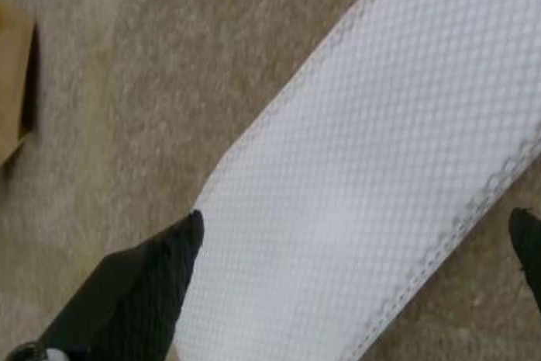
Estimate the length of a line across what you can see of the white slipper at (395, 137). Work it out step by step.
Actual size ≈ 9.8 cm
Edges: (309, 59), (480, 215)
Size in pixels = √((480 − 309)² + (215 − 59)²) = 231 px
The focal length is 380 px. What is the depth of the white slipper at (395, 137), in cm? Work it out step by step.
Depth = focal length × actual size / size in pixels = 380 × 9.8 / 231 = 16.1 cm
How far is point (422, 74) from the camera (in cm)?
15.8
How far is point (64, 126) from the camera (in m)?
0.31
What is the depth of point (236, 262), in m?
0.20
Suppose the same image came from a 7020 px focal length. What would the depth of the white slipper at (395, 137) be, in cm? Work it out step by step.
Depth = focal length × actual size / size in pixels = 7020 × 9.8 / 231 = 297.8 cm
